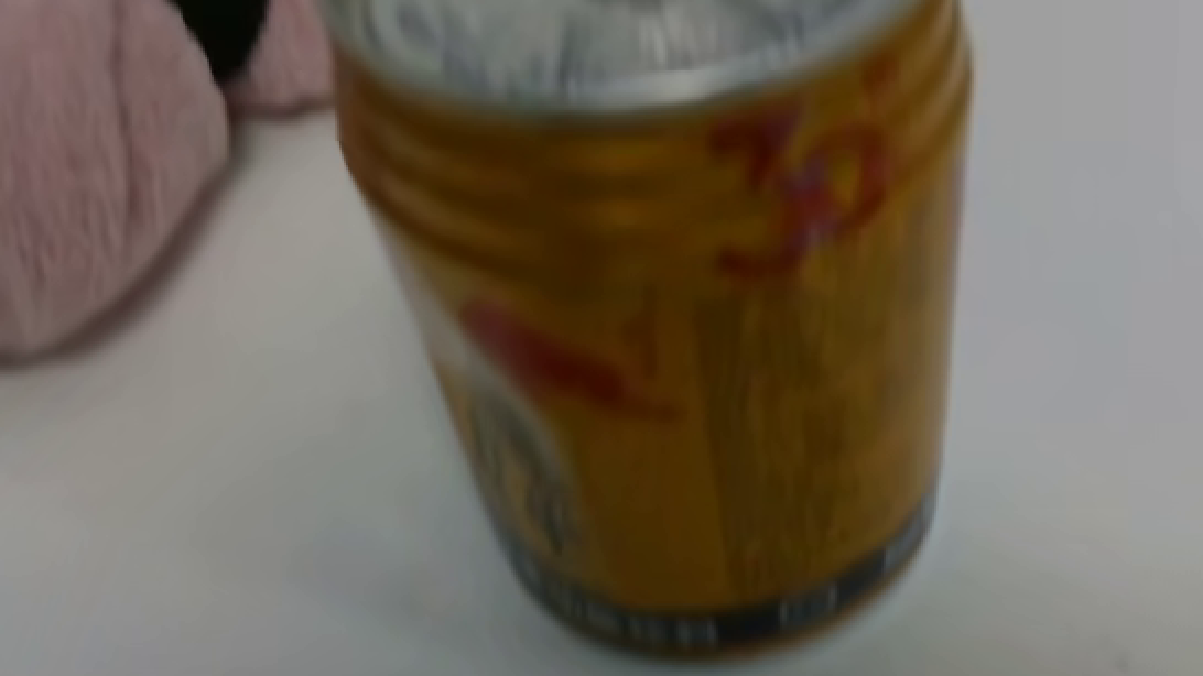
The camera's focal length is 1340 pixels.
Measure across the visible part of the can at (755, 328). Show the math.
Real size ≈ 5.8 cm
Edges: (421, 328), (950, 328)
Apparent size = 950 − 421 = 529 px
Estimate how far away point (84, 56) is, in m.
0.19
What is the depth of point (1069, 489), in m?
0.19
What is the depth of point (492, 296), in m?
0.12
